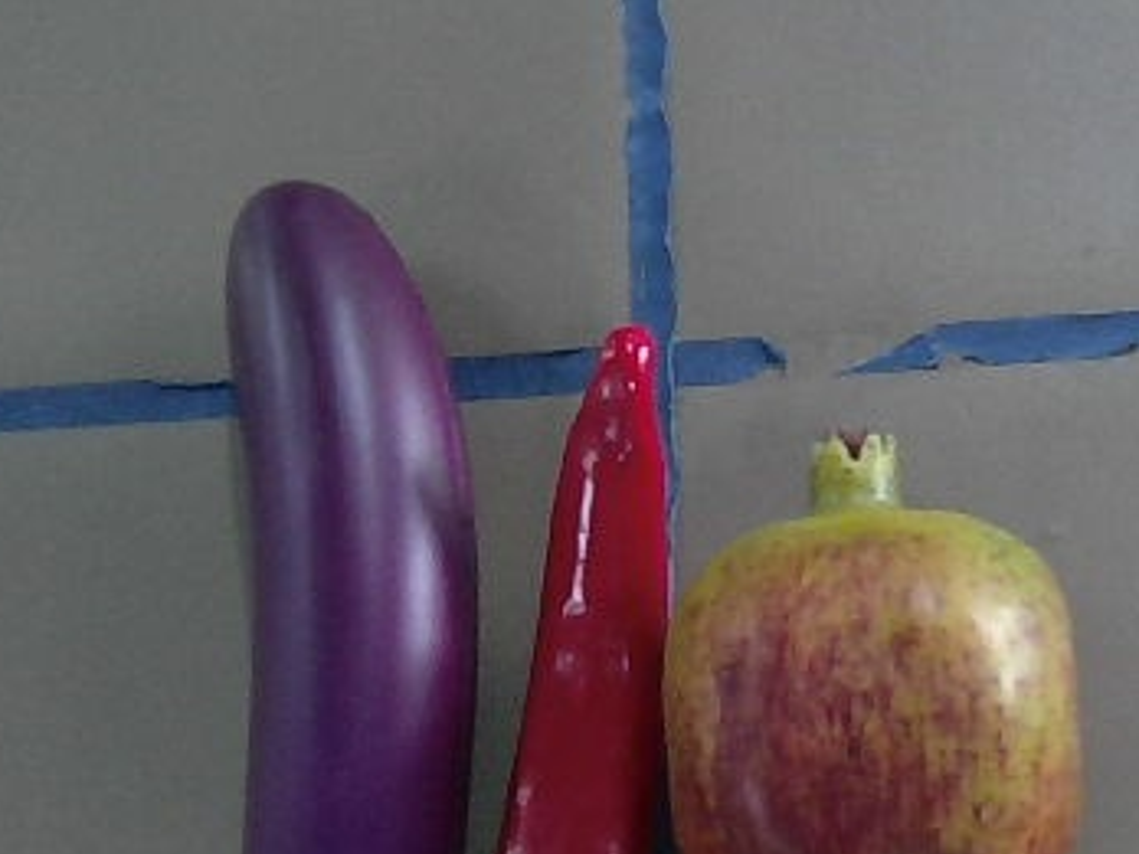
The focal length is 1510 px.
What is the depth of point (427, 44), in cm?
31.0
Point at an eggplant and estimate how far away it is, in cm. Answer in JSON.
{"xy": [348, 420], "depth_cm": 24.7}
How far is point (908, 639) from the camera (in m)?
0.203
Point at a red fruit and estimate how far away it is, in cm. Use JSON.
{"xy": [872, 692], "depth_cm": 20.3}
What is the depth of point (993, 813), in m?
0.203
